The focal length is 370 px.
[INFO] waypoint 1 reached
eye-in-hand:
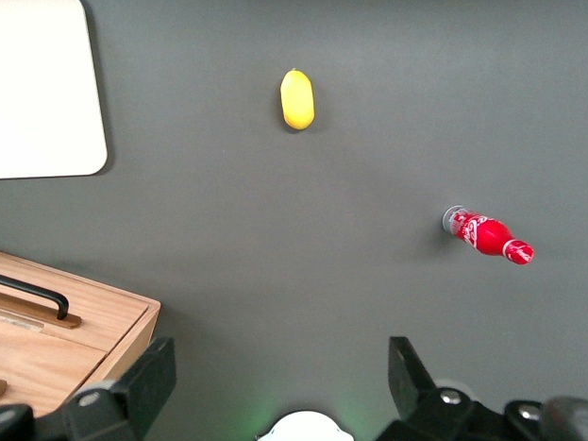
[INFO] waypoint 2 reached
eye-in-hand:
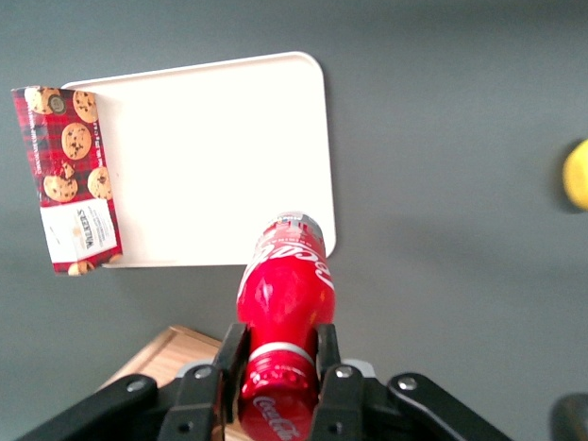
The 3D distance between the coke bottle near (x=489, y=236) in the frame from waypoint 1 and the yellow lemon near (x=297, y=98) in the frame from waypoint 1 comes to 32.8 cm.
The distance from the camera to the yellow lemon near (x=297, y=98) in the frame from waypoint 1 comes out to 52.0 cm.
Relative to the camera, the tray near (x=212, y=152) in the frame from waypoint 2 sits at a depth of 47.1 cm.
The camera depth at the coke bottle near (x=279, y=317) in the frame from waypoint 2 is 14.6 cm.
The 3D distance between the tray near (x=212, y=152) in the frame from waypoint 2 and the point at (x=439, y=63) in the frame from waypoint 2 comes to 29.2 cm.
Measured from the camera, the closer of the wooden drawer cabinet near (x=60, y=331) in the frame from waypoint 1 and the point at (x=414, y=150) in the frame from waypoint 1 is the wooden drawer cabinet near (x=60, y=331) in the frame from waypoint 1.
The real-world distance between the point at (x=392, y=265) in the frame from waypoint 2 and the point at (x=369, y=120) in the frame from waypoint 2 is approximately 18.6 cm.
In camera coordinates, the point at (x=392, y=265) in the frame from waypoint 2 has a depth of 46.9 cm.
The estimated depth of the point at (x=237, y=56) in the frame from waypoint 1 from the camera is 54.5 cm.
